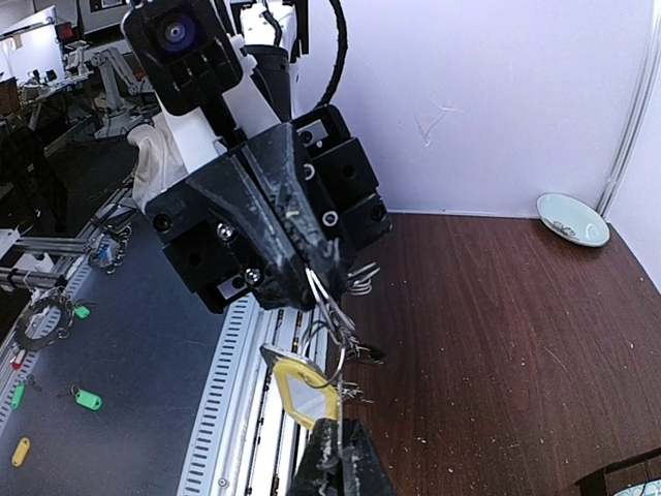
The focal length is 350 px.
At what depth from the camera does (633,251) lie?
0.618m

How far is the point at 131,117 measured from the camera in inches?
42.63

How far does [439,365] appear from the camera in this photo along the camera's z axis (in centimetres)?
45.0

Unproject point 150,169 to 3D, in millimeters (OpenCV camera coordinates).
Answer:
(-392, -159, 663)

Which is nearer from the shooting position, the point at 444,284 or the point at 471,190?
the point at 444,284

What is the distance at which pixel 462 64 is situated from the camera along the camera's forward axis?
1.924 feet

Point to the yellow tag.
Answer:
(303, 390)

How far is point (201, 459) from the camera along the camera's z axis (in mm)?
345

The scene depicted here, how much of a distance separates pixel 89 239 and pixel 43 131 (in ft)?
10.792

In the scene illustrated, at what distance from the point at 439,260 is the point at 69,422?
0.659m

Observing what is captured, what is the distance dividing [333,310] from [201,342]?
0.460m

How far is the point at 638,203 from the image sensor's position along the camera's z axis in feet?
1.966

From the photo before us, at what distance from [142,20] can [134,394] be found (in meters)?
0.472

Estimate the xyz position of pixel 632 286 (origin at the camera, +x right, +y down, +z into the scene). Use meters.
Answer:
(0.609, 0.086, 0.537)

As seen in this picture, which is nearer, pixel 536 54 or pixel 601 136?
pixel 536 54

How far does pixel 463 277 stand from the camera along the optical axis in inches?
22.80

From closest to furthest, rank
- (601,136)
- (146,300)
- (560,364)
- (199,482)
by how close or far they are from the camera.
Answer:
(199,482)
(560,364)
(146,300)
(601,136)

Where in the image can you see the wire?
(329,303)

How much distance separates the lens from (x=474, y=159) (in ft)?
2.348
